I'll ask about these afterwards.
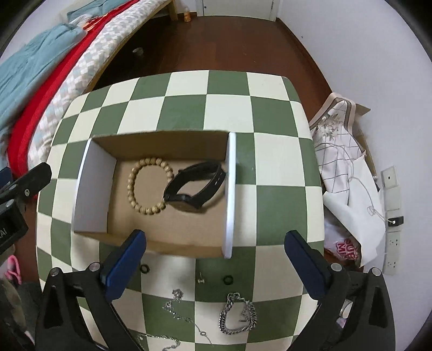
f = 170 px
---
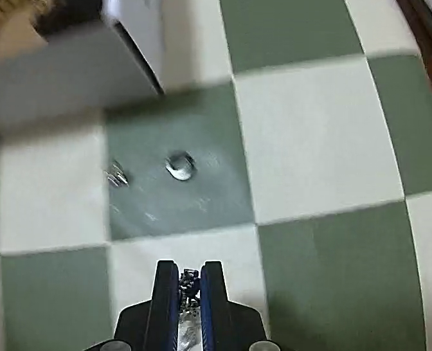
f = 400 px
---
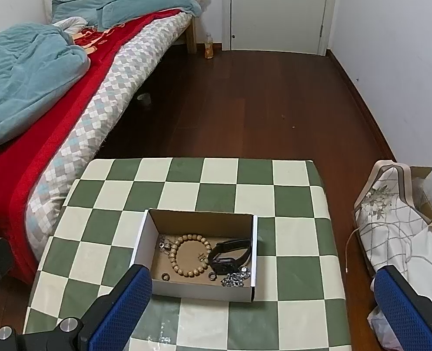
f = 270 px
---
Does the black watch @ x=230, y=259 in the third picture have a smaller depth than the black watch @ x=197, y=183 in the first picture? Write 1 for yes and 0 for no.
0

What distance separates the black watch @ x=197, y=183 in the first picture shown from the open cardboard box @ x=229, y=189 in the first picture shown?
about 83 mm

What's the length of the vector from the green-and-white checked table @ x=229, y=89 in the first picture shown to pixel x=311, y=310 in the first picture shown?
about 398 mm

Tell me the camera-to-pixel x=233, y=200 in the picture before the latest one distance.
about 196 mm

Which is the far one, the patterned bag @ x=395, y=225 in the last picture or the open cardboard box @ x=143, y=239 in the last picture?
the patterned bag

